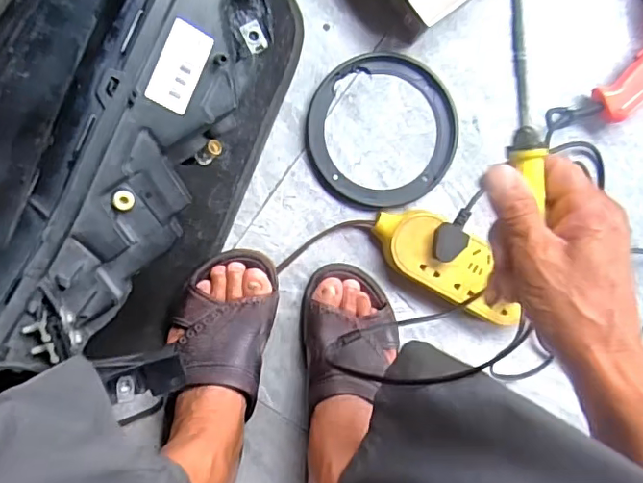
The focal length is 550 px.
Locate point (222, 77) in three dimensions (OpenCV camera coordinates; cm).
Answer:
(-7.5, -12.4, 41.3)

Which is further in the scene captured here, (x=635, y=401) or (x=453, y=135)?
(x=453, y=135)

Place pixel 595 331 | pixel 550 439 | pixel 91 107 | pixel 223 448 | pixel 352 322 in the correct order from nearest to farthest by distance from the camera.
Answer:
pixel 550 439
pixel 595 331
pixel 91 107
pixel 223 448
pixel 352 322

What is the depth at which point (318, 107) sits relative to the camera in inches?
22.20

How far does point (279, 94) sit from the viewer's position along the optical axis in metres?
0.552

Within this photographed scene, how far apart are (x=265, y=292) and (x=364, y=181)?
15.7cm

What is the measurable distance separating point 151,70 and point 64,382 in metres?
0.223

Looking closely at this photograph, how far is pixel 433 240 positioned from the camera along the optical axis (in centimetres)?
55.4

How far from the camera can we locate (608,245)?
0.303m

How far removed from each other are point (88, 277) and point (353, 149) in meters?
0.295

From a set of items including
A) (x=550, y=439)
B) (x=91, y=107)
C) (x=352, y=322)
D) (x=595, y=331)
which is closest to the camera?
(x=550, y=439)

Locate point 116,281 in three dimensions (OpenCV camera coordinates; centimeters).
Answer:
(-15.7, 3.1, 41.7)

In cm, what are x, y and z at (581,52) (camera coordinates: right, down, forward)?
(28.6, -20.8, 60.2)

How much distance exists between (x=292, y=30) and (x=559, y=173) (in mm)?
323

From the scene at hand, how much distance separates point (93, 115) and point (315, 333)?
0.289m

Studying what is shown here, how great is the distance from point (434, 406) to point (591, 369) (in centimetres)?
10.8

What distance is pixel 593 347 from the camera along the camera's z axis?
29.5 centimetres

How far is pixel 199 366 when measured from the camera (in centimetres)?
51.4

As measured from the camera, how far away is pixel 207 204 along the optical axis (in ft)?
1.841

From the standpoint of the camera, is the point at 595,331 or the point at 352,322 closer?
the point at 595,331

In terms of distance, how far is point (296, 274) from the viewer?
1.901ft

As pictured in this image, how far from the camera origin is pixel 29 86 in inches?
14.06

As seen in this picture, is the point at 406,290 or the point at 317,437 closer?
the point at 317,437
